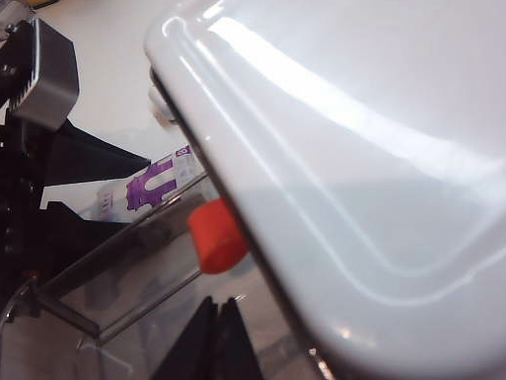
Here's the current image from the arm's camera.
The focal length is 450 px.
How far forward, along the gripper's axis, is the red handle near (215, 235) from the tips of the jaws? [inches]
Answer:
Approximately 0.4 in.
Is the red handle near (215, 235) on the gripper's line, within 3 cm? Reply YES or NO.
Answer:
YES
